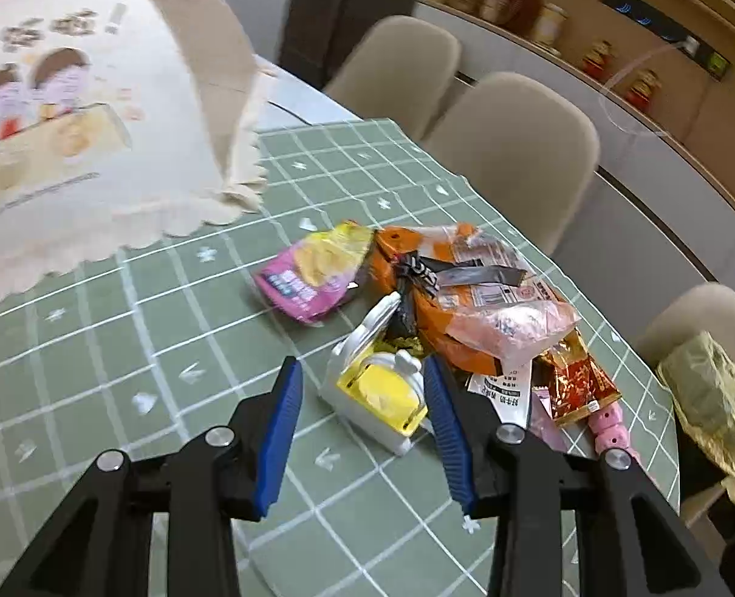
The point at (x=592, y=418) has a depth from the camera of 27.8 centimetres.
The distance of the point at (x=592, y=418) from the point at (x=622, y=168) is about 83.8 centimetres.
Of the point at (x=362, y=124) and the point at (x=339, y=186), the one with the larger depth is the point at (x=362, y=124).
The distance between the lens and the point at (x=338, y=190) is 39.9 centimetres.
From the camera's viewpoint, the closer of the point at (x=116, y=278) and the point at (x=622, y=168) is the point at (x=116, y=278).
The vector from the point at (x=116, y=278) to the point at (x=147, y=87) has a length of 17.1 centimetres.
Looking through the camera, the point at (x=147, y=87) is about 24.9 centimetres away.
